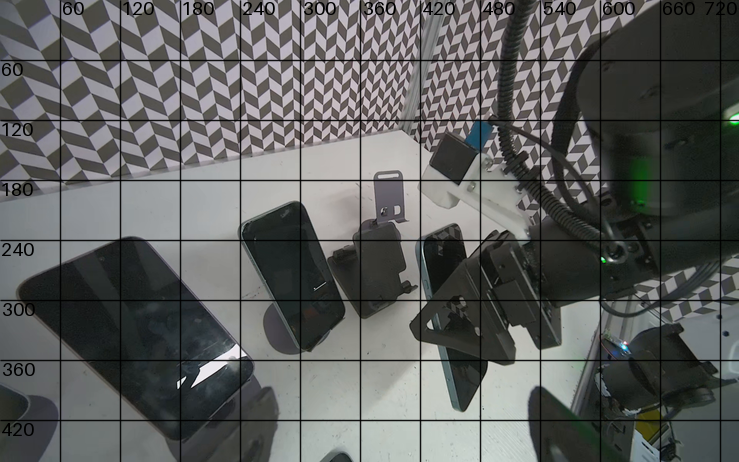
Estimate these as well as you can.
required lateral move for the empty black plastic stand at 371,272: left
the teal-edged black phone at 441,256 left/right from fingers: right: 4.1 centimetres
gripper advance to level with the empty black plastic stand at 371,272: 23.5 centimetres
